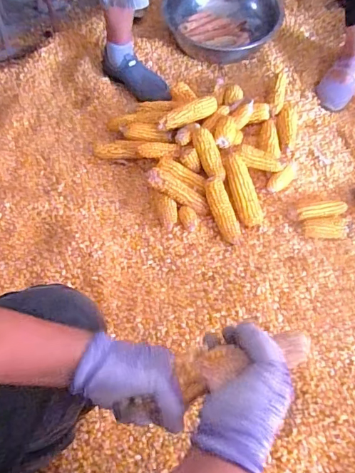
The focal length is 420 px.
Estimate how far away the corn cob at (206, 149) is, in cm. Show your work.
Edge pixels: (196, 124), (218, 178)
True size ≈ 13.4 cm
Apparent size = √((218 - 196)² + (178 - 124)²) = 58 px
Distance = focal length × true size / apparent size = 420 × 13.4 / 58 = 97.0 cm
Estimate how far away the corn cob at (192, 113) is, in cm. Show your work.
Edge pixels: (158, 124), (217, 102)
True size ≈ 15.8 cm
Apparent size = √((217 - 158)² + (124 - 102)²) = 63 px
Distance = focal length × true size / apparent size = 420 × 15.8 / 63 = 105.3 cm
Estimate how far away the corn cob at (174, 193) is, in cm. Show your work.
Edge pixels: (147, 173), (208, 209)
True size ≈ 16.0 cm
Apparent size = √((208 - 147)² + (209 - 173)²) = 71 px
Distance = focal length × true size / apparent size = 420 × 16.0 / 71 = 94.6 cm
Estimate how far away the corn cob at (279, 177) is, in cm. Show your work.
Edge pixels: (267, 189), (295, 171)
True size ≈ 8.0 cm
Apparent size = √((295 - 267)² + (189 - 171)²) = 33 px
Distance = focal length × true size / apparent size = 420 × 8.0 / 33 = 101.8 cm
